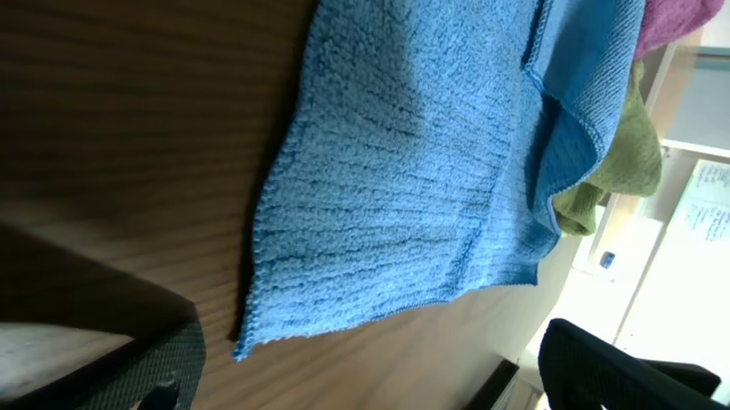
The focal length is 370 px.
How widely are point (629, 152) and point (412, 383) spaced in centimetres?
27.7

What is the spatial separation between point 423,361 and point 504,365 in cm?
30.6

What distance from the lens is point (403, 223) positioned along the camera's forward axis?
154mm

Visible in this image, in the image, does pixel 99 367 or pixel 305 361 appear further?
pixel 305 361

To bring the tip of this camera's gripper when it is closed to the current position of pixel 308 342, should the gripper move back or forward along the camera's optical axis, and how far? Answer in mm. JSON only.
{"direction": "forward", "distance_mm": 45}

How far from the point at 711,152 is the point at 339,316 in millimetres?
3747

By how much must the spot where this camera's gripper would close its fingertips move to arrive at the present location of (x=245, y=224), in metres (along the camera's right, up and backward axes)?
(-0.032, 0.029, -0.004)

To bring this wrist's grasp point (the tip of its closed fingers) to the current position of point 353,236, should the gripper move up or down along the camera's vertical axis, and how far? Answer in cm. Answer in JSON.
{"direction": "up", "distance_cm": 2.3}

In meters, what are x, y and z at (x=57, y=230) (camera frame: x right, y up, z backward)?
(-0.057, -0.005, -0.068)

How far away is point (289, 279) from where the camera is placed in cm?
11.1

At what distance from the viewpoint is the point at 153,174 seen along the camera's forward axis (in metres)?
0.077

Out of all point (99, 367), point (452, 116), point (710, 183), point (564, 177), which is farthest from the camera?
point (710, 183)

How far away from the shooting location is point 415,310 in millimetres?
207

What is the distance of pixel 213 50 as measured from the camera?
0.078 m

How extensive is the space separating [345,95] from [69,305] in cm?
8.2

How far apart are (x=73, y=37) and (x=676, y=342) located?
4260 millimetres

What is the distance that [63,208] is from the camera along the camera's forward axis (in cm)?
6.7

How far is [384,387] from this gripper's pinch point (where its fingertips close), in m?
0.139

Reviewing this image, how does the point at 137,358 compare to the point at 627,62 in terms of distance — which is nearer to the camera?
the point at 137,358

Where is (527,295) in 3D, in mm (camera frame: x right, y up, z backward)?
(200, -113, -463)

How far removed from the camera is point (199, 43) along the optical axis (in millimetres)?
75

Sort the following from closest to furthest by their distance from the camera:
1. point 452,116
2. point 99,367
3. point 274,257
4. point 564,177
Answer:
point 99,367
point 274,257
point 452,116
point 564,177

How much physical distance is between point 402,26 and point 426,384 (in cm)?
24.5

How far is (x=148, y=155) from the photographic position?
75 mm

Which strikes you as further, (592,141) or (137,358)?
(592,141)

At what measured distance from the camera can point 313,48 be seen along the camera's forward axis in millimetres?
94

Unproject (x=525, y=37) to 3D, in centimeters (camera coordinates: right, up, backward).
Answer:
(8.1, 8.7, -18.9)
